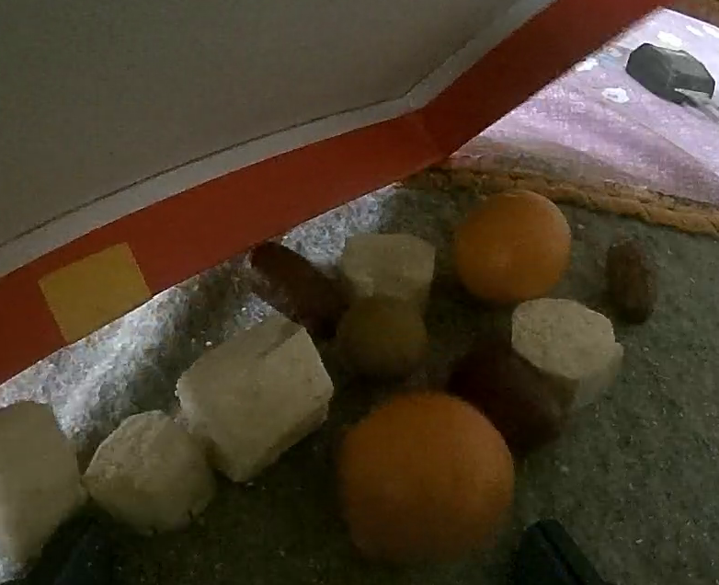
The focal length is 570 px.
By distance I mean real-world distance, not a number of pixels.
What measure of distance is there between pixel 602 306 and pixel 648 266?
22 millimetres

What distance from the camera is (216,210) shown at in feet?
0.474

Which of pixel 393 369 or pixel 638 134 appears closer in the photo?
pixel 393 369

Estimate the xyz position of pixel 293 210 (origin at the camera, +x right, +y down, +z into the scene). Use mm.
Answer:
(-18, -23, 159)

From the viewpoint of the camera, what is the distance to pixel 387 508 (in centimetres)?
9.3

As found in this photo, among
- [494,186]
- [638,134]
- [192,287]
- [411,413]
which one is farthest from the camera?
[638,134]

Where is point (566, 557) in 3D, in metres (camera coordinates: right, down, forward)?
(0.038, 0.045, 0.088)

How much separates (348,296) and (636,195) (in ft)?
0.440

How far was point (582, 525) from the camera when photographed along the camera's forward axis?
0.384 ft

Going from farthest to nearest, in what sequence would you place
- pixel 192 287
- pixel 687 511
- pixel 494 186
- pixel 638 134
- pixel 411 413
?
pixel 638 134, pixel 494 186, pixel 192 287, pixel 687 511, pixel 411 413

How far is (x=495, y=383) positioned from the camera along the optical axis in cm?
12.6

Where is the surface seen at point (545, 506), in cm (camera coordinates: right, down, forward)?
(4.4, 4.8, 12.0)

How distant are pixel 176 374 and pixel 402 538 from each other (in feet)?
0.239

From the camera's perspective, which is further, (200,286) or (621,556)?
(200,286)

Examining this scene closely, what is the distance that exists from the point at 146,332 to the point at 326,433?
0.056 meters

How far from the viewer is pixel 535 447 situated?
0.416ft

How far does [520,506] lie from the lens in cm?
12.0

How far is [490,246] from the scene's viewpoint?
150 millimetres

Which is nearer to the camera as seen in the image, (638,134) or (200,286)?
(200,286)

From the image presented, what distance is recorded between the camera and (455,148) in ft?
0.655

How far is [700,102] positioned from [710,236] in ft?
0.605

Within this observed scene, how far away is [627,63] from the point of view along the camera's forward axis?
0.342 metres
